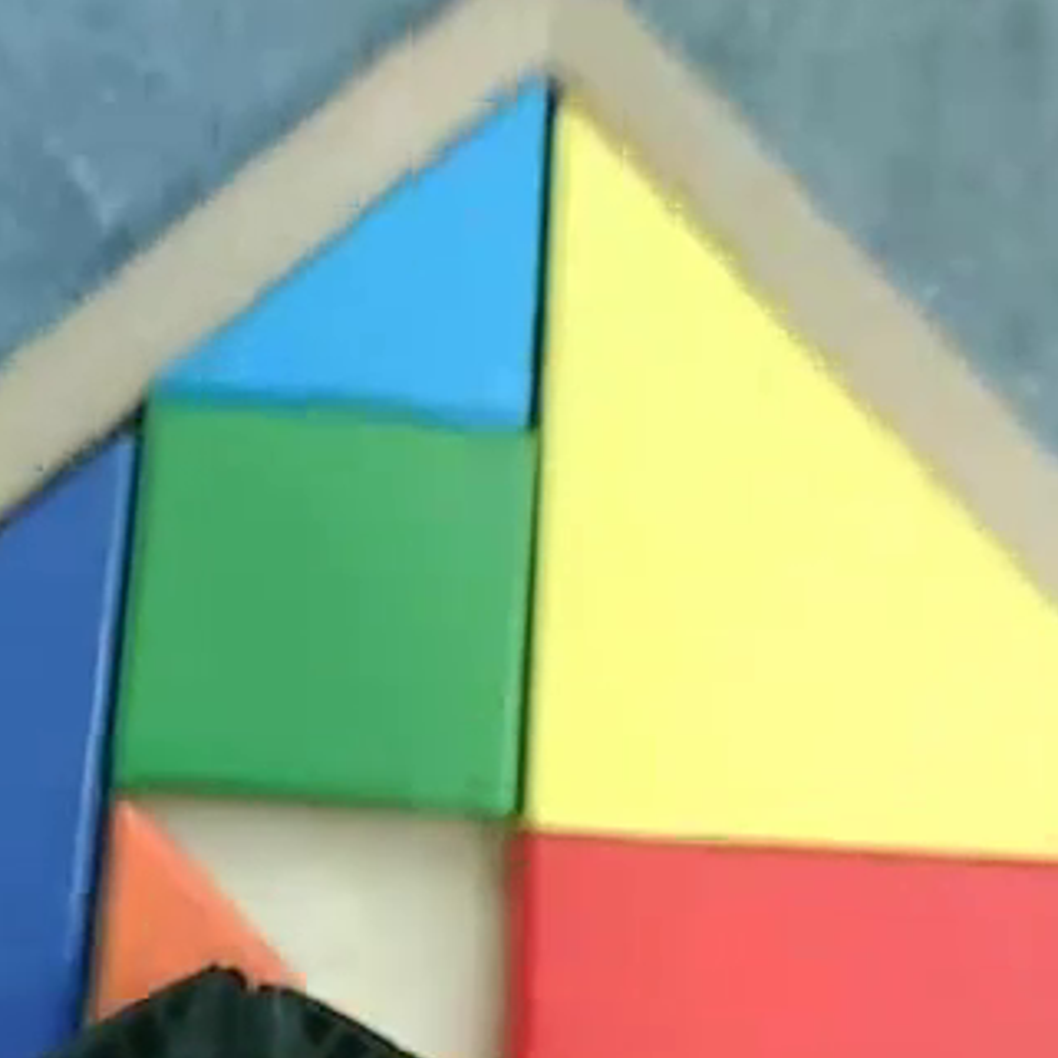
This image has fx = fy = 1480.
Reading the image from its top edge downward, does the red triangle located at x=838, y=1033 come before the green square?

No.

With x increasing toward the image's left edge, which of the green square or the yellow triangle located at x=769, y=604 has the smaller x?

The yellow triangle.

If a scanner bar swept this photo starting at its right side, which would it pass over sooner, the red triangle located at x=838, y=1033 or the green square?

The red triangle.

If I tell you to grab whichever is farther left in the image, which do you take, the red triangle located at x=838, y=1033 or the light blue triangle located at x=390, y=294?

The light blue triangle.

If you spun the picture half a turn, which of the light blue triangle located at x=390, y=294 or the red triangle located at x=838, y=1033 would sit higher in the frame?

The red triangle.

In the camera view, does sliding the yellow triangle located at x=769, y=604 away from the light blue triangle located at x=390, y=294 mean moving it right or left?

Right.

